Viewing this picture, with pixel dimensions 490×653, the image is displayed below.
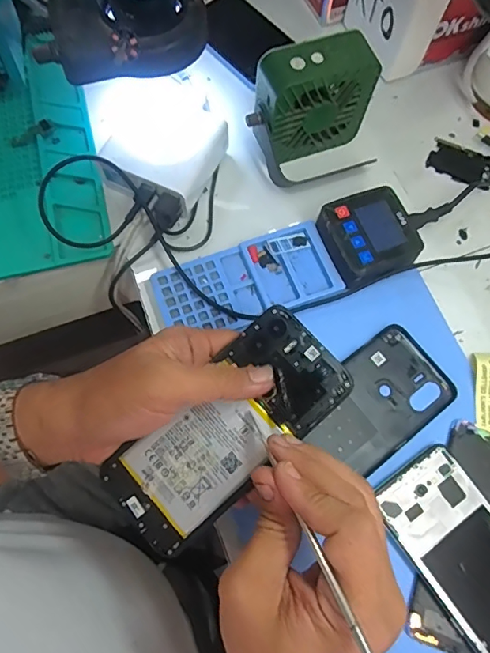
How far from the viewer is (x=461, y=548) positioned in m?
0.324

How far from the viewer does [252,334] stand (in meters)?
0.295

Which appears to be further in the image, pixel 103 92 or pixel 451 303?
pixel 103 92

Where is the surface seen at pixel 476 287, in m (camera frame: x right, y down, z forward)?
(0.207, -0.035, 0.415)

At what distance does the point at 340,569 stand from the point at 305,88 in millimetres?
339

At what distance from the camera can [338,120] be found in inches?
16.54

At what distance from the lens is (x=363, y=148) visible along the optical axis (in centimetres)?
45.5

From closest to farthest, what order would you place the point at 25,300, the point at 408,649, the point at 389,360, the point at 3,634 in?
the point at 3,634 → the point at 408,649 → the point at 389,360 → the point at 25,300

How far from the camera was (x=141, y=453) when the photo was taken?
0.963 feet

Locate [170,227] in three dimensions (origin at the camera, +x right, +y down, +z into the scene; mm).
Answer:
(-66, -87, 408)

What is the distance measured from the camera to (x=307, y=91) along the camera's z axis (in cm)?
37.3

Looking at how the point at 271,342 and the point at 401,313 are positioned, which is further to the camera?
the point at 401,313

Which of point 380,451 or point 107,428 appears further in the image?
point 380,451

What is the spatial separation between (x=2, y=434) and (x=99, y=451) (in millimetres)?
58

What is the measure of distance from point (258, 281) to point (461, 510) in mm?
229

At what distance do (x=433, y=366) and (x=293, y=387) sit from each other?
152 millimetres

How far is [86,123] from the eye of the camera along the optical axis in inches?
17.66

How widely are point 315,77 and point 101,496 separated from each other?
1.467 ft

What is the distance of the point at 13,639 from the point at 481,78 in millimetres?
573

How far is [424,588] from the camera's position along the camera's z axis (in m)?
0.321

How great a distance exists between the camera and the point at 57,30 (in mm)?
345

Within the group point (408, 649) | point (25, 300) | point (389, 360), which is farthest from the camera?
point (25, 300)

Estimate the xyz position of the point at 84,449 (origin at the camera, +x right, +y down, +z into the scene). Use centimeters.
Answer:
(-9.7, 7.4, 27.9)
